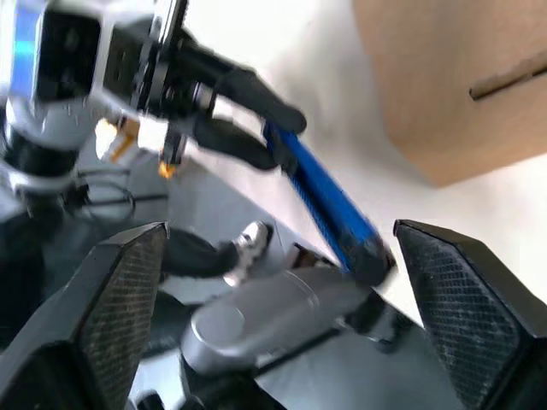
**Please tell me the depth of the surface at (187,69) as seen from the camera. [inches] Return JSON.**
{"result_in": 6.8}

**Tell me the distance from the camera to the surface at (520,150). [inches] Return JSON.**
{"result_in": 5.2}

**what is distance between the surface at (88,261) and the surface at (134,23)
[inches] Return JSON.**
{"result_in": 5.6}

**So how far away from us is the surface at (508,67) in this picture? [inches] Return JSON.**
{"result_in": 3.8}

